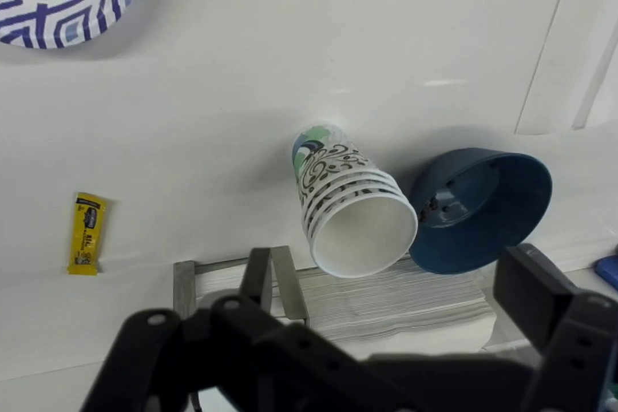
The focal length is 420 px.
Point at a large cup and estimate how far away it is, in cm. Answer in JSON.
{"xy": [359, 216], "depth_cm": 37.9}
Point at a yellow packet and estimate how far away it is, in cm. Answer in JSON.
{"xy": [89, 203], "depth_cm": 42.1}
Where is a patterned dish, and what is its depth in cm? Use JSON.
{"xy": [31, 23], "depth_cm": 29.6}
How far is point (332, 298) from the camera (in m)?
0.532
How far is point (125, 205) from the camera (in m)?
0.436
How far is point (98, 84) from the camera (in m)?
0.355
